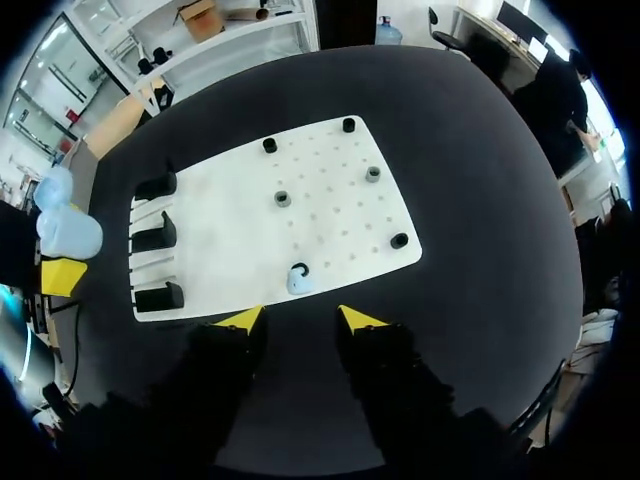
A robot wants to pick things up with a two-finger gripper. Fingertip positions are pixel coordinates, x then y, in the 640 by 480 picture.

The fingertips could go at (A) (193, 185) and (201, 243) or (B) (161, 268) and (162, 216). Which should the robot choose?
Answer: B

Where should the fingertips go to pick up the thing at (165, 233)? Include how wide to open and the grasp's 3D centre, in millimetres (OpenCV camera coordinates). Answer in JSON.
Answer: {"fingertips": [[160, 222], [162, 261]], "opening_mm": 42, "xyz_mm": [-147, 8, 176]}

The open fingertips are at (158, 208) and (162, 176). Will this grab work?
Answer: Yes

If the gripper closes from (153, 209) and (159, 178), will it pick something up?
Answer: Yes

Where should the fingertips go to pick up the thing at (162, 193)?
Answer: [[137, 201], [189, 179]]

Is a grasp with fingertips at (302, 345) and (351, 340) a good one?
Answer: No

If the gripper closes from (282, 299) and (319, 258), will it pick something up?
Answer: Yes

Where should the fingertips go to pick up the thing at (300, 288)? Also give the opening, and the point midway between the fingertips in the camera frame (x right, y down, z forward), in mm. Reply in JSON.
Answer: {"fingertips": [[278, 281], [327, 273]], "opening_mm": 38, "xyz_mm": [-3, 34, 158]}

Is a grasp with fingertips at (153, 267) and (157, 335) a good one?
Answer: Yes

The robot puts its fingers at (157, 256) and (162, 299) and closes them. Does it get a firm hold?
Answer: No

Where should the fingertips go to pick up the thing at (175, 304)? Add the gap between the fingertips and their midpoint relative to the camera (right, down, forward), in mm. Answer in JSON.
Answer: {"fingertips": [[163, 277], [170, 322]], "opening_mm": 43, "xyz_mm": [-133, 63, 160]}

